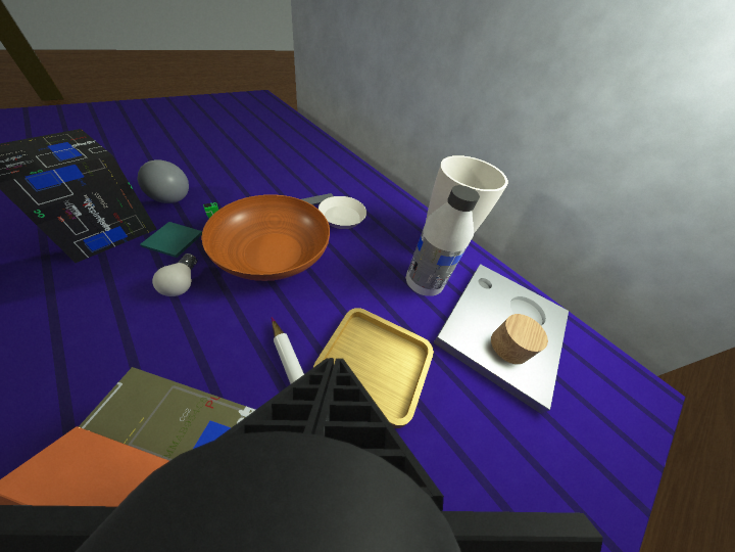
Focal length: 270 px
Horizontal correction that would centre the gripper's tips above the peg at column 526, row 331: 22.7 centimetres
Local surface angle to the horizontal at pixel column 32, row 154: 0 deg
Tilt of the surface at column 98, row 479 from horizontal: 30 deg
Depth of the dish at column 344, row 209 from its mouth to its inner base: 1.4 centimetres
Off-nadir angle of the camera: 41 deg
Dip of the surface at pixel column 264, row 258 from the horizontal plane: 0 deg
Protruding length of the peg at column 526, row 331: 3.5 centimetres
